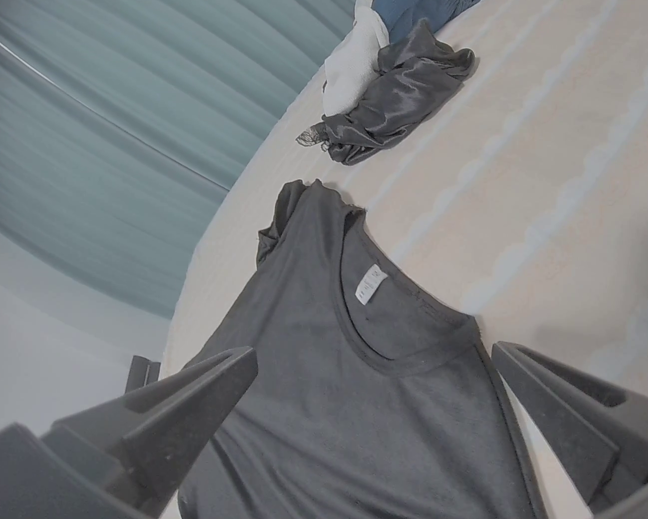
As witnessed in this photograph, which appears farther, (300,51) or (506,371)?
(300,51)

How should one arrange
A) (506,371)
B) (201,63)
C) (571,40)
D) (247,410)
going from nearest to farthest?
(506,371) → (571,40) → (247,410) → (201,63)

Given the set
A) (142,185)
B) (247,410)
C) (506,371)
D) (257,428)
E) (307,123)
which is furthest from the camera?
(142,185)

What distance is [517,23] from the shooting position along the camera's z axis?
0.161 meters

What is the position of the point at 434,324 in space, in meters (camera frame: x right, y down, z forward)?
(0.069, 0.043, 0.156)

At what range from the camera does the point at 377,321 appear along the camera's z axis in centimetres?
19.7

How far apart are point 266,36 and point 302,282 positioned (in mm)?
1498

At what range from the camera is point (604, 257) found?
0.083m

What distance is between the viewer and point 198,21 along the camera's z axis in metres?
0.990

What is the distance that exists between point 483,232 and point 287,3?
5.288 feet

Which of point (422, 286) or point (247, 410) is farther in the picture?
point (247, 410)

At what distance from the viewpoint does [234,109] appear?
1359mm

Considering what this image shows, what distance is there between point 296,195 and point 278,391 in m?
0.268

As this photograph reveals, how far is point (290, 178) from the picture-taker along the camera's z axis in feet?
1.757

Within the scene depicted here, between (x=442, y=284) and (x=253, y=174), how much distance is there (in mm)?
939

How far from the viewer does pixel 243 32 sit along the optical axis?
1.073 m

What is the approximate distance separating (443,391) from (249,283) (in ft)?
1.156

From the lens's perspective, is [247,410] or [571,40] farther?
[247,410]

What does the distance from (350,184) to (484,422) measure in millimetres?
278

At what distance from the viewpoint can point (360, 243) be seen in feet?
0.815

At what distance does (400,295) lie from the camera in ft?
0.618

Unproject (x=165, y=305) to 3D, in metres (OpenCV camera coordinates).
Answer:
(-1.533, 0.469, 2.360)

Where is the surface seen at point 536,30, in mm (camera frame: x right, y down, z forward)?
(205, -224, 139)
